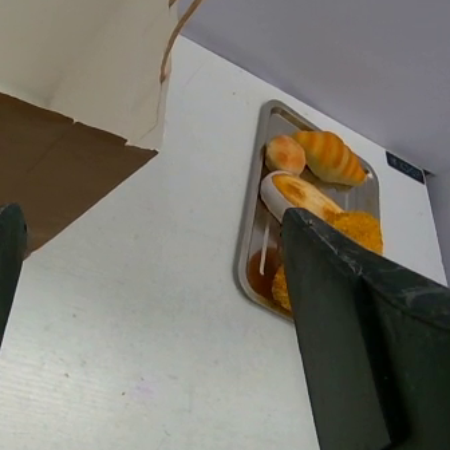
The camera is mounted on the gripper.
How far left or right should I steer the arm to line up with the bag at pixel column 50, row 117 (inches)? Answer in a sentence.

Seen from the wrist camera, the bag at pixel column 50, row 117 is offset from the fingertips by 2.4 in left.

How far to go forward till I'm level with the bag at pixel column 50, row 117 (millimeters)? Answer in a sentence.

Moving straight along its axis, the tool tip reaches the level of the bag at pixel column 50, row 117 after 117 mm.

